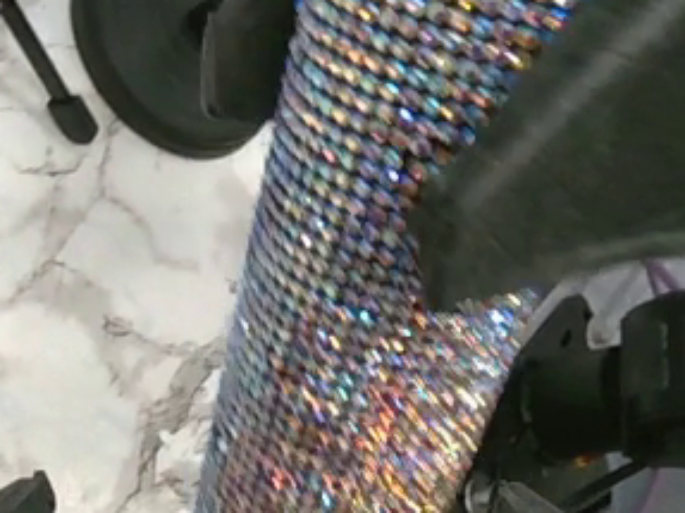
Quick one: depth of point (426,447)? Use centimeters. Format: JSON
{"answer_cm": 12.0}
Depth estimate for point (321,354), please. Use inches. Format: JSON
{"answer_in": 4.5}
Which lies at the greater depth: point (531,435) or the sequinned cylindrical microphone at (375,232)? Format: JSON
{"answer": "point (531,435)"}
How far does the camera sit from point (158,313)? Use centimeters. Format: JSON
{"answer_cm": 41.0}
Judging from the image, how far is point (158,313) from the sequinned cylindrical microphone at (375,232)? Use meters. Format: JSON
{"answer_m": 0.318}
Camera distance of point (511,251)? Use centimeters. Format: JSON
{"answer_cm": 9.4}
